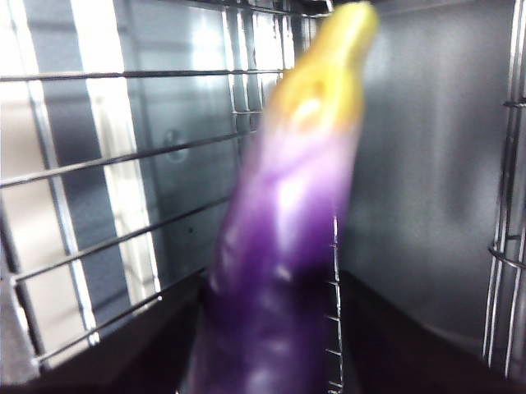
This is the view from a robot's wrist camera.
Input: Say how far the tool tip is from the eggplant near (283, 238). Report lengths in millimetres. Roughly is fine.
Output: 23 mm
